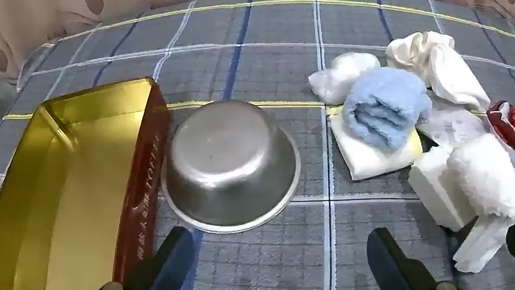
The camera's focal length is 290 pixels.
Which horizontal direction does the open gold-lined red box seen at (63,184) take toward the folded white cloth seen at (370,158) in this image, right or left? Right.
In comparison with the open gold-lined red box seen at (63,184), is the upturned steel bowl seen at (233,165) positioned left or right in the photo? Right.
Answer down or up: on screen, which way is the folded white cloth seen at (370,158) from the plaid cloth seen at (265,278)? Up.
To get to the folded white cloth seen at (370,158), must the plaid cloth seen at (265,278) move right or left in the picture? Right.
